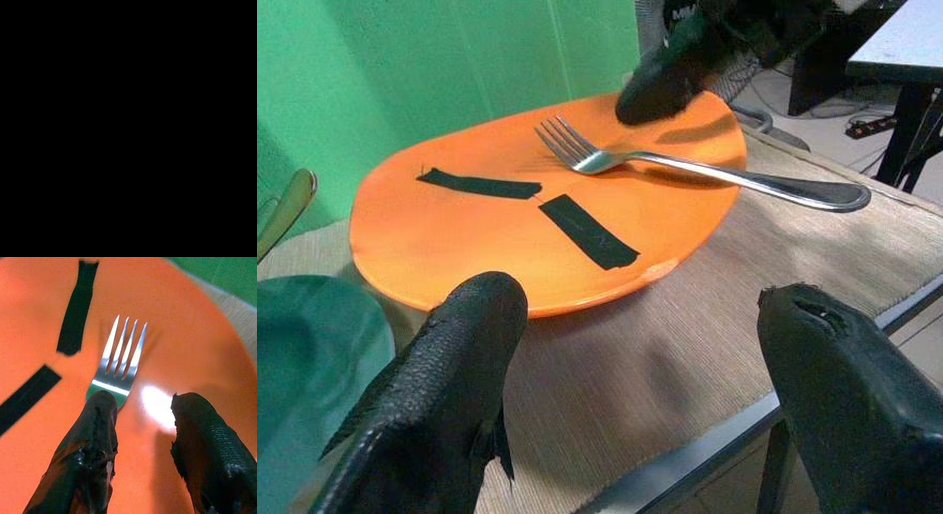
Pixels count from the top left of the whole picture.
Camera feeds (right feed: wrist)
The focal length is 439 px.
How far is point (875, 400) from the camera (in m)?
0.062
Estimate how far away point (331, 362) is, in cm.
23.3
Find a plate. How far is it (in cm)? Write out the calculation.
Location: (471, 236)
Opposite edges: (355, 261), (746, 161)
Size in the image = √((746 - 355)² + (261 - 161)²) = 404 px
True size ≈ 18.9 cm
Depth = focal length · true size / size in the image = 439 · 18.9 / 404 = 20.5 cm
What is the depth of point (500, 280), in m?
0.092
